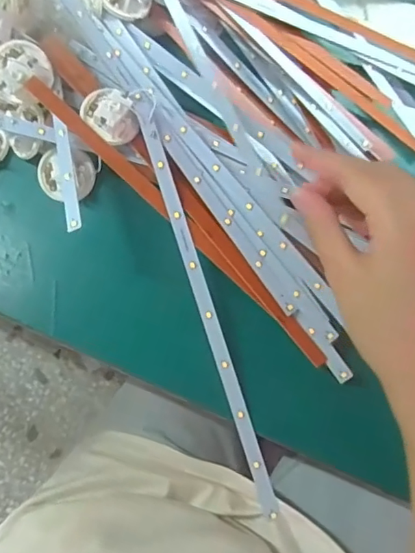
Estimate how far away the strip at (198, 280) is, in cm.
32.0
